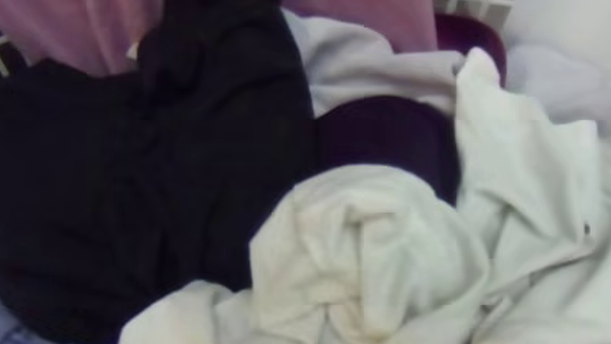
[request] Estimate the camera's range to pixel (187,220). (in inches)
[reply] Pixel (187,220) sits about 8.5 inches away.
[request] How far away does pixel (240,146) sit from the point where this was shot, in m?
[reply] Maybe 0.220 metres.
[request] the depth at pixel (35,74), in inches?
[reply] Its depth is about 10.2 inches.
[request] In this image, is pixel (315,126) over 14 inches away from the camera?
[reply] Nope
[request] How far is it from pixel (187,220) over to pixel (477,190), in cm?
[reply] I get 12.8 centimetres.
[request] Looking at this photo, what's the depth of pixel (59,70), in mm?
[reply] 261 millimetres, roughly.
